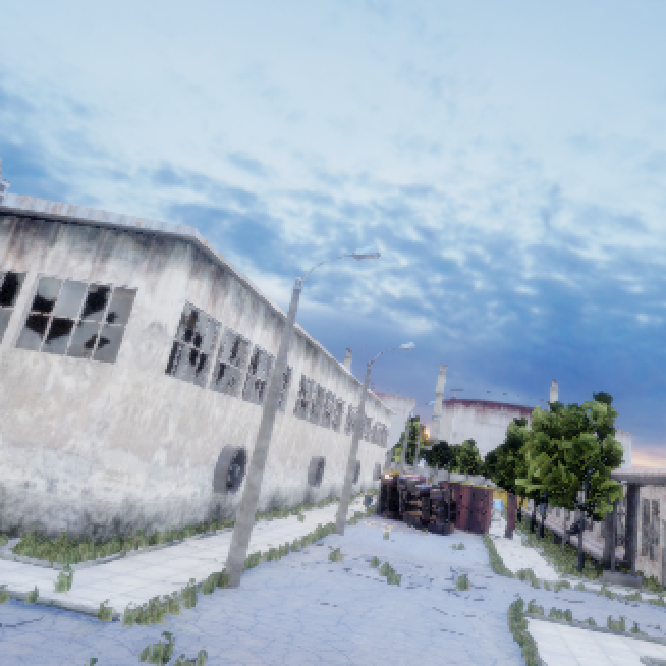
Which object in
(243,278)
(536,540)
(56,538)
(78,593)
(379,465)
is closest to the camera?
(78,593)

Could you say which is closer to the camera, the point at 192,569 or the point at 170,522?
the point at 192,569

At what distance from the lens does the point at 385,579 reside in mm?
24820

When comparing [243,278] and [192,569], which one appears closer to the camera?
[192,569]

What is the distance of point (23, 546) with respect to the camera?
2028 centimetres

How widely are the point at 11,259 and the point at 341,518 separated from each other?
67.8ft

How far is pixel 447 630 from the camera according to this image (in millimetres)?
18486

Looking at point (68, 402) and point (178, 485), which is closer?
point (68, 402)

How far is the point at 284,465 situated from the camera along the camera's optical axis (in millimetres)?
40626

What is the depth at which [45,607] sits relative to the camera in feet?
50.5

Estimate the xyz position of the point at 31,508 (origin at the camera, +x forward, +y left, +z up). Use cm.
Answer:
(2223, 891, -499)

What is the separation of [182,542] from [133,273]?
978cm

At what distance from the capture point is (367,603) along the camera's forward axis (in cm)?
2042

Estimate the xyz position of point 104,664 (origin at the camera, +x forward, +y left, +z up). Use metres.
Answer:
(12.58, 3.68, -5.37)

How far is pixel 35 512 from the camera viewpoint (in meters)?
22.2

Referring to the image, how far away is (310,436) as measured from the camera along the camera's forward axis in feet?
151

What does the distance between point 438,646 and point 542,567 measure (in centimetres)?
2140

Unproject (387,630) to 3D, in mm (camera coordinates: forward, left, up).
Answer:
(17694, -1537, -7210)

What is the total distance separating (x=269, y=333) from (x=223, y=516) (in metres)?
8.46

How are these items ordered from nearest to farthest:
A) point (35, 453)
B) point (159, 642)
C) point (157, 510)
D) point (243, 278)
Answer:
point (159, 642), point (35, 453), point (157, 510), point (243, 278)

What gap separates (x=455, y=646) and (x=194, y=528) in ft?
47.0

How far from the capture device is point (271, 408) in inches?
810

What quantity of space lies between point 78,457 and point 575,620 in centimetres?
1675
